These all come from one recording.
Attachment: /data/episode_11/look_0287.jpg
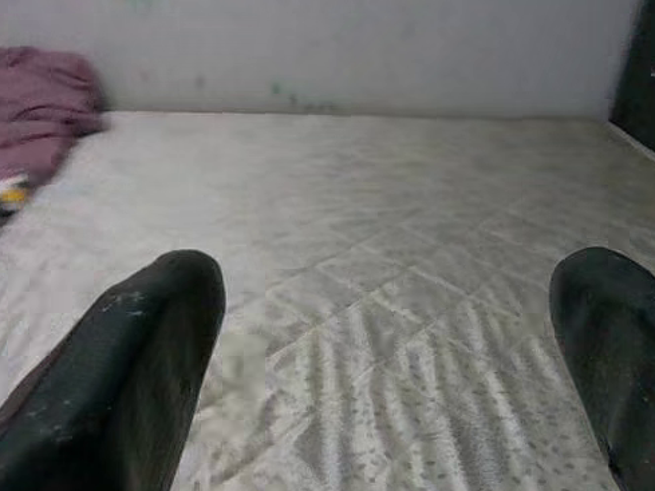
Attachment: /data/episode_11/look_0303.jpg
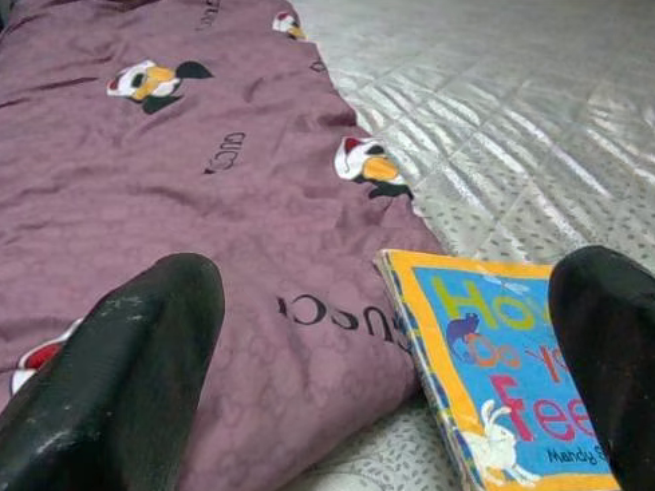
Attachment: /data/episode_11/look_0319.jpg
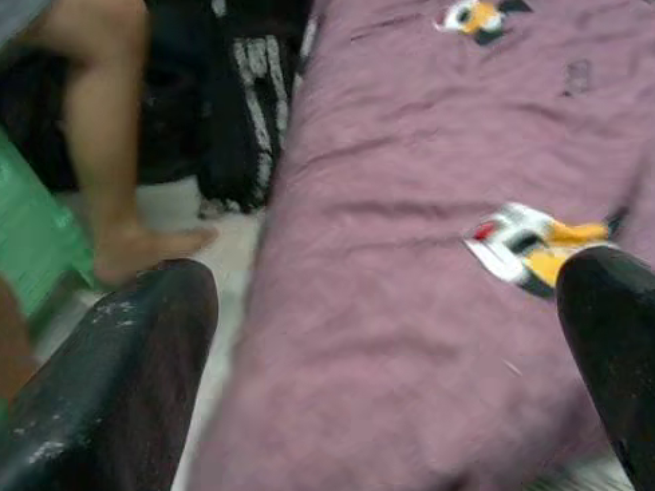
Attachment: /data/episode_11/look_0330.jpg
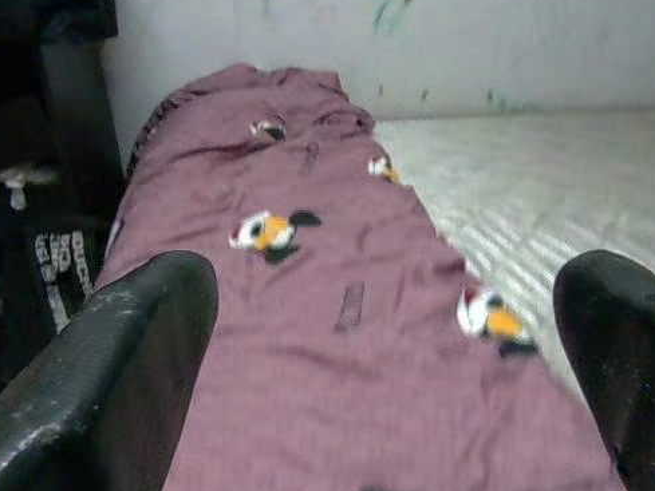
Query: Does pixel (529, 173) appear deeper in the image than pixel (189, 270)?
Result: yes
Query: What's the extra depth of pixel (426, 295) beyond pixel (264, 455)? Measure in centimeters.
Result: 19.3 centimetres
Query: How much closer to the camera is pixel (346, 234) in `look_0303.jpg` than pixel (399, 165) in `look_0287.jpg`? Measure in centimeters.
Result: 64.5 centimetres
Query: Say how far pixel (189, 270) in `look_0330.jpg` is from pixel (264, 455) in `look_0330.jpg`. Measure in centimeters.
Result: 33.2 centimetres
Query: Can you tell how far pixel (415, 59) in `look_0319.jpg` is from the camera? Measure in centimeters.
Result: 64.1 centimetres
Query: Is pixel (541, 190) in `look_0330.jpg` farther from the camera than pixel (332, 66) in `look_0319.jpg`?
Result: yes
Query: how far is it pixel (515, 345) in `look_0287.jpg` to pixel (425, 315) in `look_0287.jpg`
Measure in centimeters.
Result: 11.6 centimetres
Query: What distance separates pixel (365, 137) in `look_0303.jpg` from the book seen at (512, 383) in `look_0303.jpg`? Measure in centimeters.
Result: 36.8 centimetres
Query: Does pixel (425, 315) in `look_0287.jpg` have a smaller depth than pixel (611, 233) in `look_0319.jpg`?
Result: no
